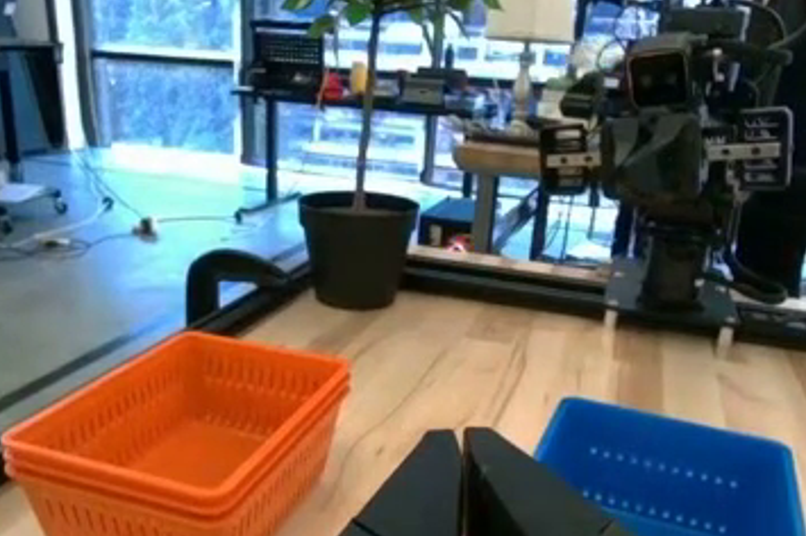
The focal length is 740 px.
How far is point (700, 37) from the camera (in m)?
0.55
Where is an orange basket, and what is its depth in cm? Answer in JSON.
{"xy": [128, 498], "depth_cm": 30.9}
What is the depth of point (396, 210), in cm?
75.9
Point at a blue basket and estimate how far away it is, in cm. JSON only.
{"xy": [693, 482], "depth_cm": 37.7}
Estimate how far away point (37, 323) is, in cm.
297.7
